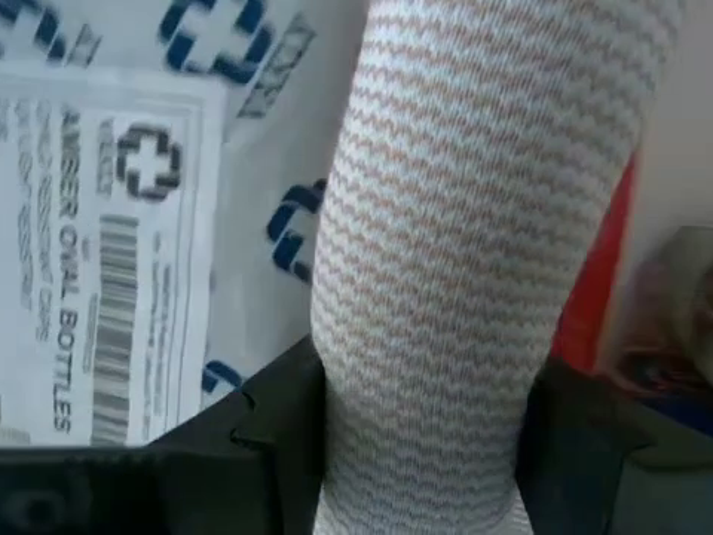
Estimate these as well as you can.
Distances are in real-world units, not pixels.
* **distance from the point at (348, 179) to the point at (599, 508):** 6 cm
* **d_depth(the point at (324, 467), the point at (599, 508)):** 3 cm
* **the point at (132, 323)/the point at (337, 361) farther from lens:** the point at (132, 323)
